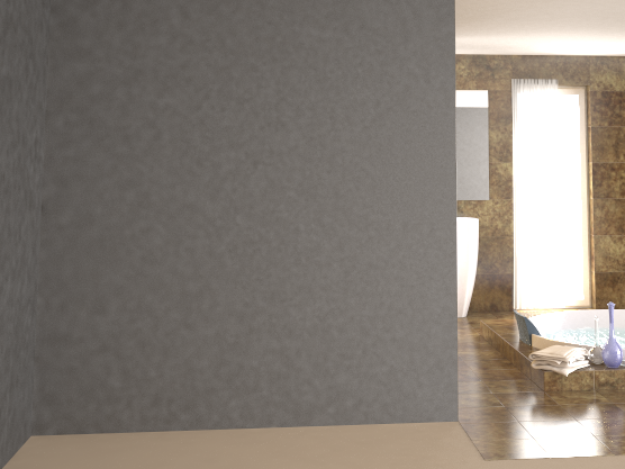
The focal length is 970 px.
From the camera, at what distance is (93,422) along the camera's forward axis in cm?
571

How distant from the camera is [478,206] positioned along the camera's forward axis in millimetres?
9548

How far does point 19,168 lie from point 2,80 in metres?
0.56

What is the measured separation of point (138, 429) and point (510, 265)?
487 centimetres

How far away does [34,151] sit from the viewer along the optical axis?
17.6 ft

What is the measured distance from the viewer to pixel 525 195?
374 inches

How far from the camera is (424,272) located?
571 centimetres

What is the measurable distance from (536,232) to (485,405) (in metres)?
3.79

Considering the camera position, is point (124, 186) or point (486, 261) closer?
point (124, 186)

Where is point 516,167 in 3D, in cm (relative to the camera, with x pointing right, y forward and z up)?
(200, 948, 65)

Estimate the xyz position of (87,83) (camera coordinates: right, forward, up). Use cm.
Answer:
(-127, 556, 85)

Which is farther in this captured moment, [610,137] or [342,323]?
[610,137]

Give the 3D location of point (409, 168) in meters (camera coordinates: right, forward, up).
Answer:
(0.56, 5.66, 0.38)

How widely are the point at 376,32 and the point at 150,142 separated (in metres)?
1.43

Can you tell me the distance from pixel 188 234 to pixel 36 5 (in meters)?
1.51

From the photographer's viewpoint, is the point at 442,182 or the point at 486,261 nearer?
the point at 442,182

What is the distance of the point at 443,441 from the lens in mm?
5407

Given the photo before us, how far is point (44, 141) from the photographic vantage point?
220 inches

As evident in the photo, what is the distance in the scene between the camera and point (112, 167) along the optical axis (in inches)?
221

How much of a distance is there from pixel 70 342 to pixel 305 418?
1.36 metres

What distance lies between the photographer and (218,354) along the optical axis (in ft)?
18.7
